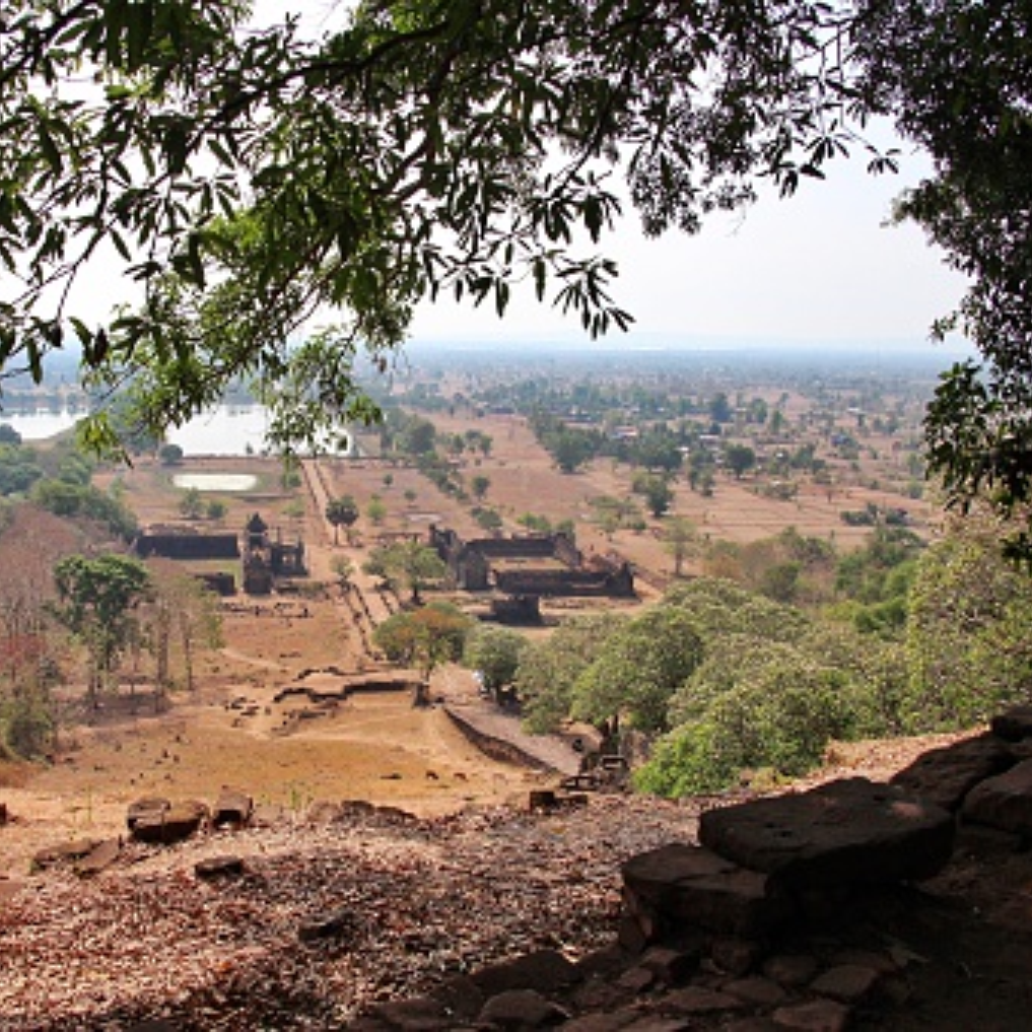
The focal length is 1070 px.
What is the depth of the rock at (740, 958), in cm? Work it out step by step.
Edge pixels: (710, 956), (763, 956)
Actual span ≈ 17.8 cm
Span in pixels = 763 - 710 = 53 px
Distance = focal length × actual span / span in pixels = 1070 × 17.8 / 53 = 359.4 cm
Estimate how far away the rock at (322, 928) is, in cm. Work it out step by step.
Edge pixels: (297, 934), (354, 919)
Actual span ≈ 26.1 cm
Span in pixels = √((354 - 297)² + (934 - 919)²) = 59 px
Distance = focal length × actual span / span in pixels = 1070 × 26.1 / 59 = 473.3 cm
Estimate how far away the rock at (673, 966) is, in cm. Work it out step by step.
Edge pixels: (640, 961), (697, 969)
Actual span ≈ 19.5 cm
Span in pixels = √((697 - 640)² + (969 - 961)²) = 58 px
Distance = focal length × actual span / span in pixels = 1070 × 19.5 / 58 = 359.7 cm
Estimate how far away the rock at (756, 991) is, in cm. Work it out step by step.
Edge pixels: (729, 981), (785, 1002)
Actual span ≈ 18.9 cm
Span in pixels = √((785 - 729)² + (1002 - 981)²) = 60 px
Distance = focal length × actual span / span in pixels = 1070 × 18.9 / 60 = 337.1 cm
